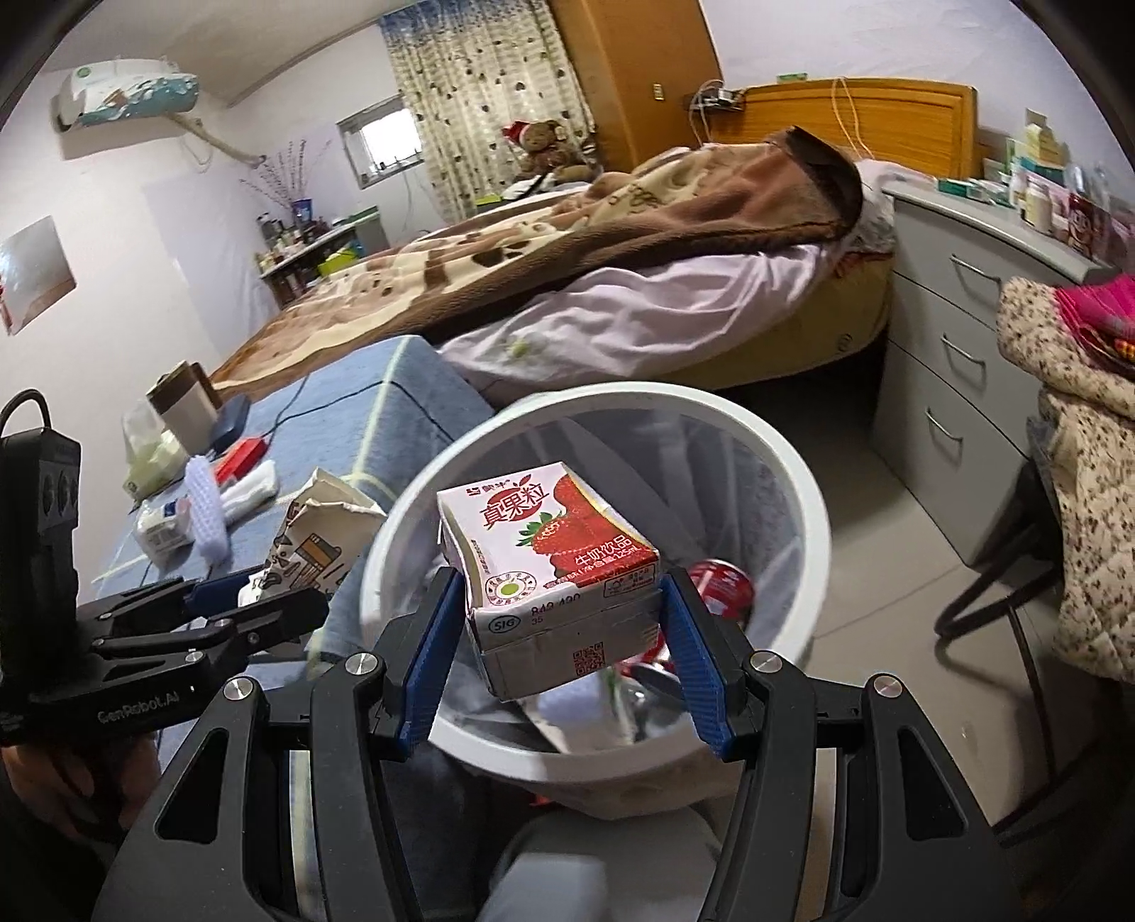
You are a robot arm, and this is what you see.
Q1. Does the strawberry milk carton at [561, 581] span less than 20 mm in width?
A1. No

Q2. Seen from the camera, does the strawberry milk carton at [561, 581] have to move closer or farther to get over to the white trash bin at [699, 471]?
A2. Farther

